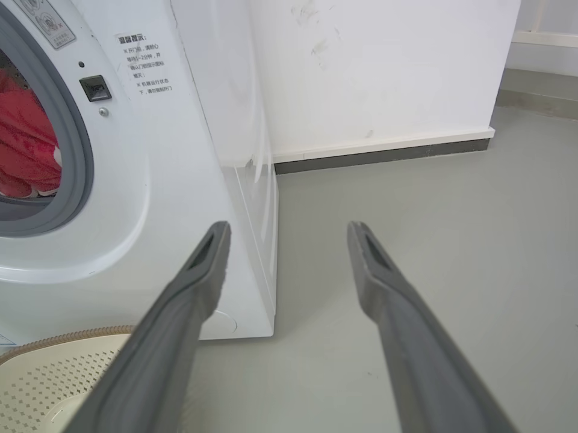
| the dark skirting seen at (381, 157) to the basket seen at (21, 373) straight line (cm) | 101.3 |
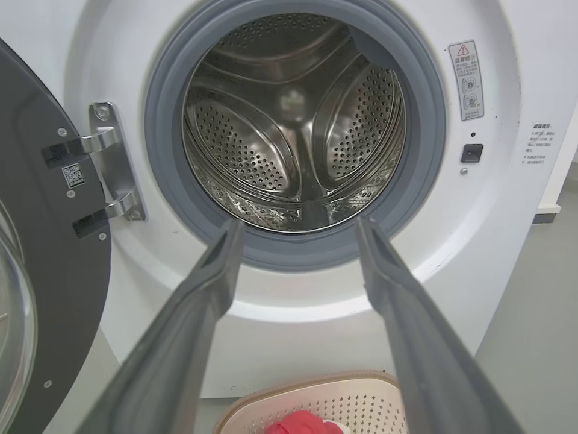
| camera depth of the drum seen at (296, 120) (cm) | 77.1 |
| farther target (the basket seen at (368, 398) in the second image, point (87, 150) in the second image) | basket seen at (368, 398) in the second image |
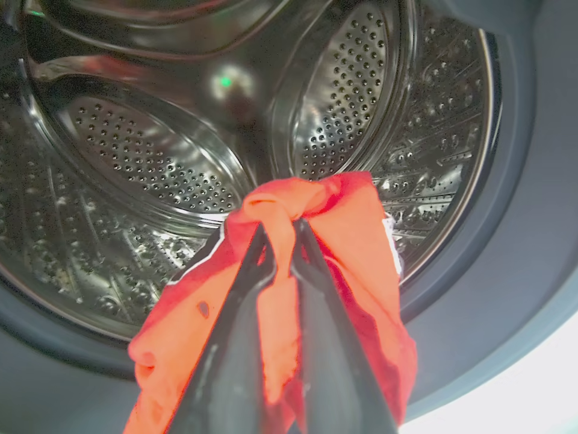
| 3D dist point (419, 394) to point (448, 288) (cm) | 8.3 |
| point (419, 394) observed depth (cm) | 21.5 |
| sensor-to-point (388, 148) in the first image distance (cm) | 94.5 |
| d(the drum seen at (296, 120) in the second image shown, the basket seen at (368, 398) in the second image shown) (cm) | 62.9 |
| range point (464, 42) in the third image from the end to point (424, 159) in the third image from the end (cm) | 34.0 |
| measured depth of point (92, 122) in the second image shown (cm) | 32.4 |
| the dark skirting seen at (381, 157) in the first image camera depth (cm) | 98.2 |
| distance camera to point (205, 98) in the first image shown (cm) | 28.8 |
